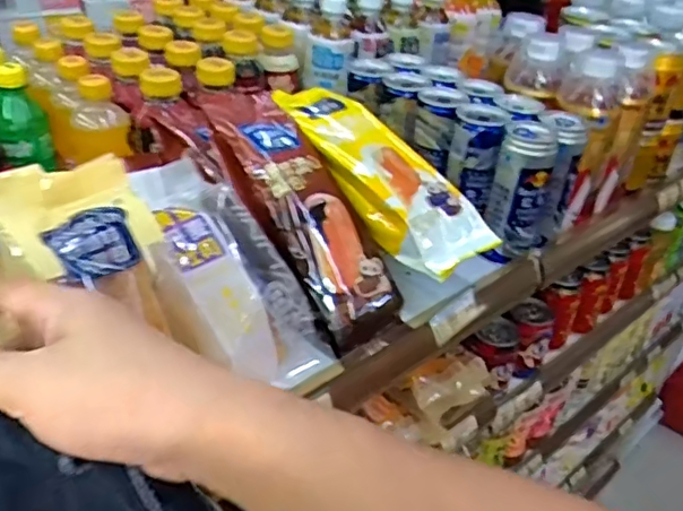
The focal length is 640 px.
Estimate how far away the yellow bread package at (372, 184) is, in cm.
58.3
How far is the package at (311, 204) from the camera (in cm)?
54.4
